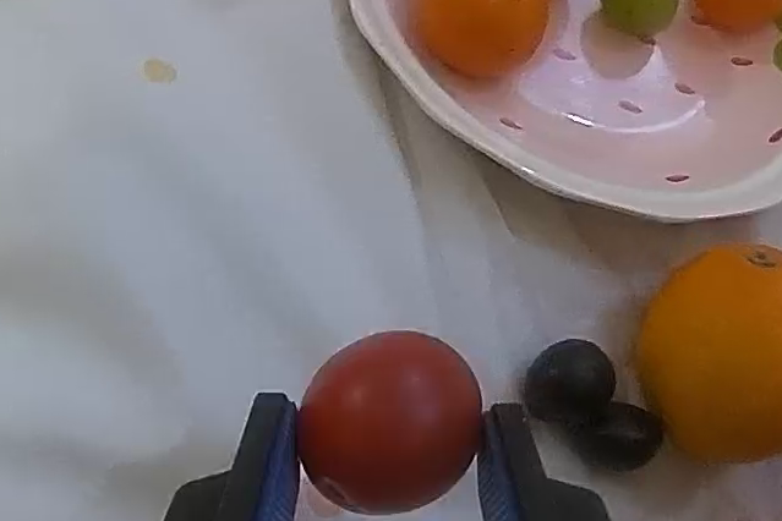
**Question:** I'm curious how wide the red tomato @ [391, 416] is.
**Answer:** 28 mm

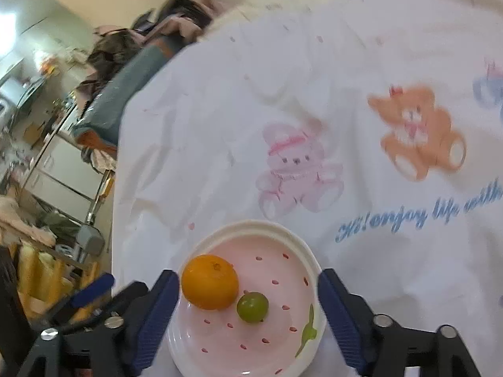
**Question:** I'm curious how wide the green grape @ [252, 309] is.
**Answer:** 32 mm

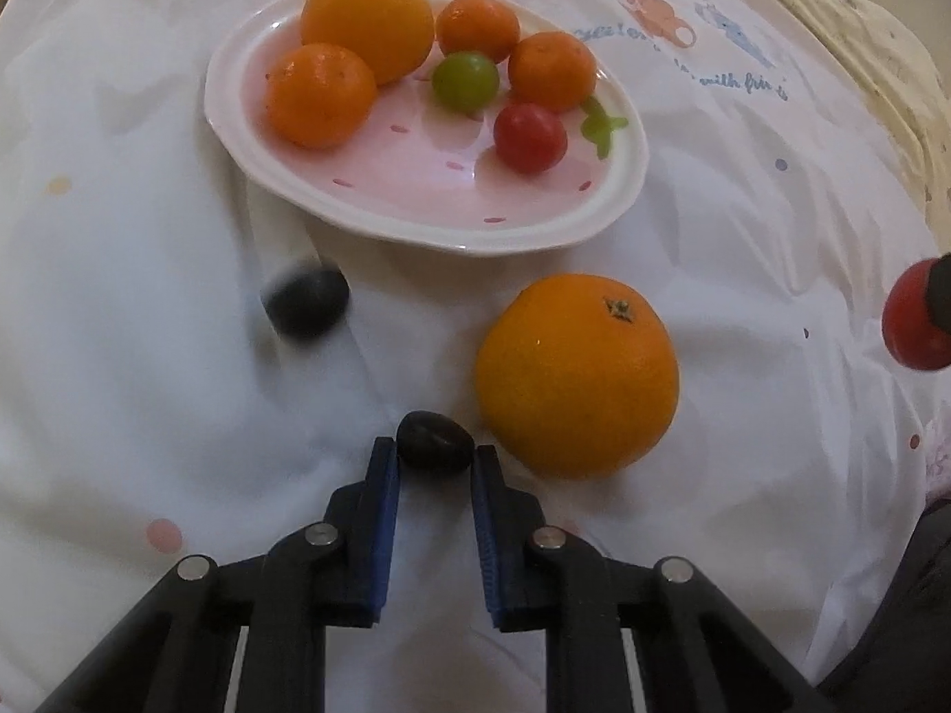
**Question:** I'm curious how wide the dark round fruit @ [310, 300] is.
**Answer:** 25 mm

